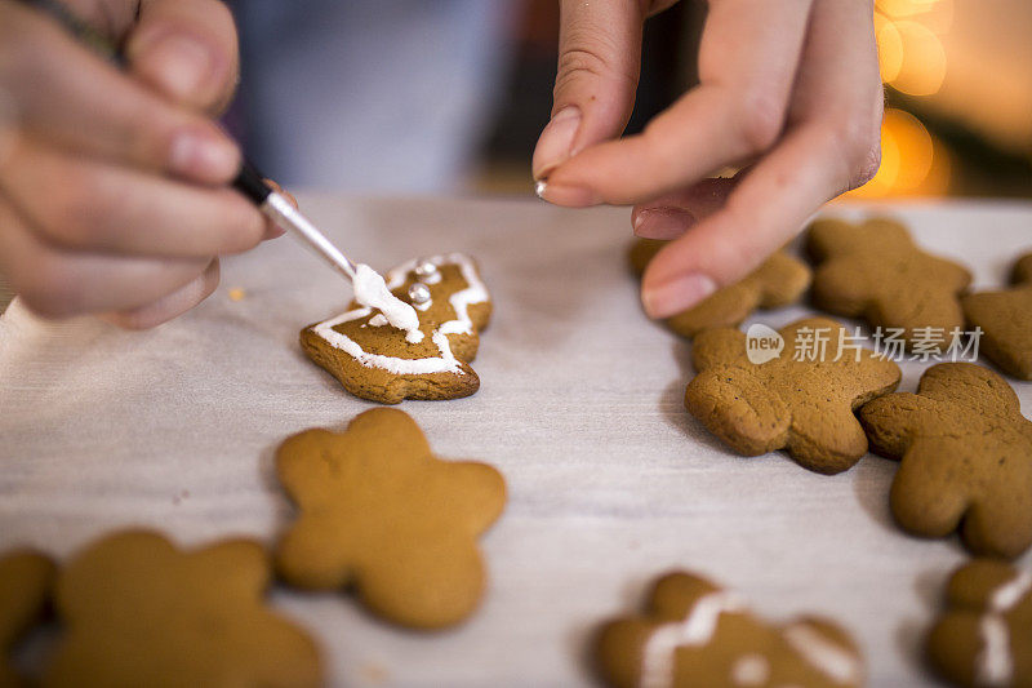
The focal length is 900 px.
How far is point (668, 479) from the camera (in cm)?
19.7
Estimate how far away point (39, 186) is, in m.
0.162
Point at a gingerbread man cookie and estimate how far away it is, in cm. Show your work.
Position in the image: (387, 518)
Edge pixels: (281, 448), (483, 582)
Size in pixels = √((483 - 281)² + (582 - 448)²) = 242 px
True size ≈ 4.8 cm
Depth = focal length · true size / size in pixels = 900 · 4.8 / 242 = 17.9 cm
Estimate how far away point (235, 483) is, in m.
0.188
